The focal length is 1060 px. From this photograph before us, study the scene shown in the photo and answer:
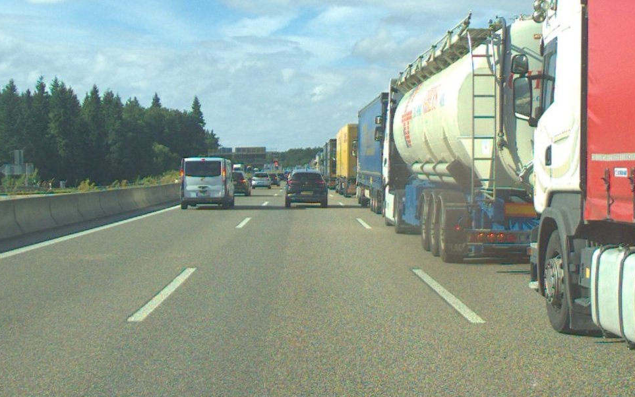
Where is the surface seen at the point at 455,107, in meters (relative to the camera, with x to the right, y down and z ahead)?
(2.22, -1.40, 17.09)

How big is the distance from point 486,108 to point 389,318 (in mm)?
5859

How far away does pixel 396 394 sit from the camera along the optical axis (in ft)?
24.1

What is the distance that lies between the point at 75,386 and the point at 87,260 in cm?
1086

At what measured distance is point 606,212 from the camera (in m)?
8.52

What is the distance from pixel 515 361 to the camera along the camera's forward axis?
8.73m

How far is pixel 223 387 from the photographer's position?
7639 mm

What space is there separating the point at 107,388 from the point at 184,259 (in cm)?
1106

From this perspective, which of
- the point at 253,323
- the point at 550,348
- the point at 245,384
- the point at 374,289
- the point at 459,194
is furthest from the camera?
the point at 459,194

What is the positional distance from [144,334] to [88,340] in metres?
0.62

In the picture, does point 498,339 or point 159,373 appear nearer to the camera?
point 159,373

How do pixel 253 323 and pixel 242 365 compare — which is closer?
pixel 242 365

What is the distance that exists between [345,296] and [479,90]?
4.60 m

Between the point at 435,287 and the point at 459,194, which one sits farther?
the point at 459,194

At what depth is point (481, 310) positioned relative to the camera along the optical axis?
39.0 feet

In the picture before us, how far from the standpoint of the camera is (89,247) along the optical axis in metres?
21.1

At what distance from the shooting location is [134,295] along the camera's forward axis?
13.1m

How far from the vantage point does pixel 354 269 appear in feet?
55.5

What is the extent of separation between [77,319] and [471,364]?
4.47 metres

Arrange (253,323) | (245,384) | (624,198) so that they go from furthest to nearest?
(253,323), (624,198), (245,384)

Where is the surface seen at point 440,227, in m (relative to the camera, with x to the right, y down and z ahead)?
(2.21, 0.49, 19.03)

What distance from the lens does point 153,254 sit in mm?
19370

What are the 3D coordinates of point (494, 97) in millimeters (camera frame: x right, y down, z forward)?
(2684, -1455, 16122)
